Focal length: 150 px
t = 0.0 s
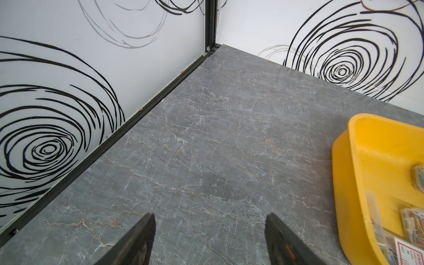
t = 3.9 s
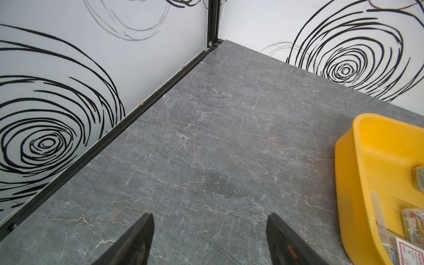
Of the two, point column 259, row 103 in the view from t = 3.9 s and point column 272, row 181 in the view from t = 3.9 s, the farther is point column 259, row 103 in the view from t = 3.9 s.
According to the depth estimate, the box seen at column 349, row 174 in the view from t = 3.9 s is 0.225 metres from the camera.
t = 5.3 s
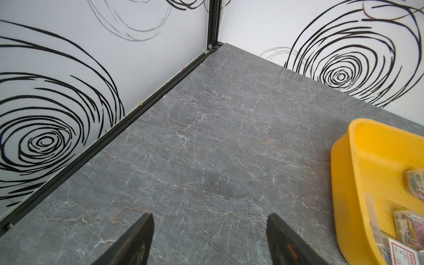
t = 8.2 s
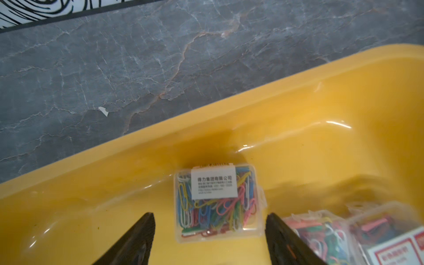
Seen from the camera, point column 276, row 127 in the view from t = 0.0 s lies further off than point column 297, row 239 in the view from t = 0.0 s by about 0.266 metres.
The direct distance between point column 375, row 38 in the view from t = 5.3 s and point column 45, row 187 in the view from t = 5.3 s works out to 0.794 metres.
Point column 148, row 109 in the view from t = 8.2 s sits 0.159 metres from the camera.
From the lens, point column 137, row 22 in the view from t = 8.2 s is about 0.178 metres away.
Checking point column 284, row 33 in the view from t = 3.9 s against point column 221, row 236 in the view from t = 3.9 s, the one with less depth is point column 221, row 236 in the view from t = 3.9 s.
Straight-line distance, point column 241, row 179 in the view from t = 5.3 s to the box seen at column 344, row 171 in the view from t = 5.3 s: 0.163 metres.
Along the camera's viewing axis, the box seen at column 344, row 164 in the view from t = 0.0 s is 0.234 metres out.
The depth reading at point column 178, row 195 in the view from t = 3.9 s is 0.243 metres.
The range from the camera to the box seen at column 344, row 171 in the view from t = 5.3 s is 0.236 metres.
